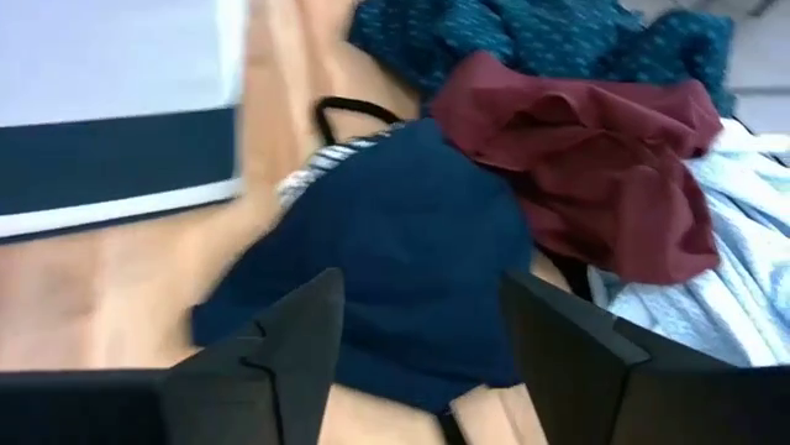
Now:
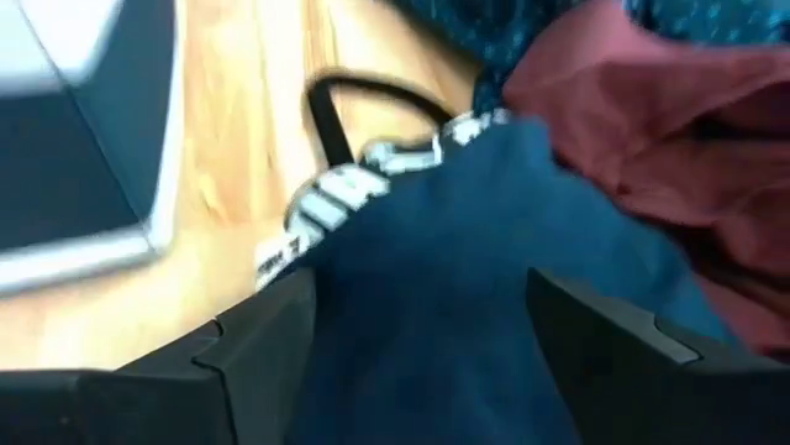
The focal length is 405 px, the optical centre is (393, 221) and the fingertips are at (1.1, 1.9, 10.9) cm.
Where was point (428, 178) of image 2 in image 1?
[370, 151]
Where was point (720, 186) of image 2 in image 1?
[535, 150]
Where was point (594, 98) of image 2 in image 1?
[467, 108]
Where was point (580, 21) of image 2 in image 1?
[466, 65]
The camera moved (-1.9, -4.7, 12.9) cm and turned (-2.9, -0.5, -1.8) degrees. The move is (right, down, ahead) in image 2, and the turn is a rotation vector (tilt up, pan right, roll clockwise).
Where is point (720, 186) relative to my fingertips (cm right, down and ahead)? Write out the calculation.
Same point in image 1: (535, 150)
Lens distortion: small
With the camera's turn undone = (535, 150) rotated by (2.9, 0.5, 1.8) degrees = (543, 133)
Parallax in x = 543 - 720 = -177 px
Pixels from centre = 543 - 393 = 150 px
Depth = (focal length · move right - pixels from centre · move ahead) / parallax = (405 · (-1.9) - 150 · 12.9) / (-177) = (-769.5 - 1935) / (-177) = -2704.5 / (-177) = 15.3 cm
Right of the camera ≈ 12.5 cm
Down from the camera ≈ -1.4 cm
From the fingertips = (right, down, depth) - fingertips = (12.5, -1.4, 15.3) - (1.1, 1.9, 10.9) = (11.4, -3.3, 4.4) cm
Between the fingers? no
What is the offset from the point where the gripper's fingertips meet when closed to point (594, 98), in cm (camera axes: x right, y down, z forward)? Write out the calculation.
Same point in image 1: (467, 108)
Lens distortion: small
With the camera's turn undone = (467, 108) rotated by (2.9, 0.5, 1.8) degrees = (476, 88)
Parallax in x = 476 - 594 = -118 px
Pixels from centre = 476 - 393 = 83 px
Depth = (focal length · move right - pixels from centre · move ahead) / parallax = (405 · (-1.9) - 83 · 12.9) / (-118) = (-769.5 - 1070.7) / (-118) = -1840.2 / (-118) = 15.6 cm
Right of the camera = (x - centre x) · depth / focal length = (594 - 393) · 15.6 / 405 = 7.7 cm
Down from the camera = (y - centre y) · depth / focal length = (98 - 221) · 15.6 / 405 = -4.7 cm
From the fingertips = (right, down, depth) - fingertips = (7.7, -4.7, 15.6) - (1.1, 1.9, 10.9) = (6.6, -6.6, 4.7) cm
Between the fingers? no
